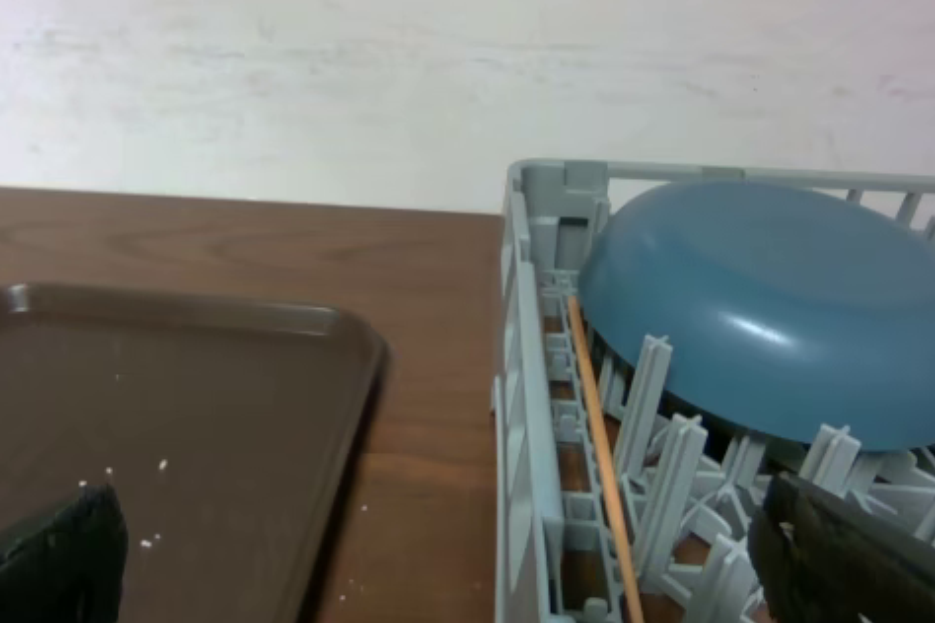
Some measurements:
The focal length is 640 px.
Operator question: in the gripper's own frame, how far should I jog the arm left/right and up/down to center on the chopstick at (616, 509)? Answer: 3.3 inches to the right / 5.2 inches down
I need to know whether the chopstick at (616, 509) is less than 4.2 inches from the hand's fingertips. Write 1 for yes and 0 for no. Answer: 0
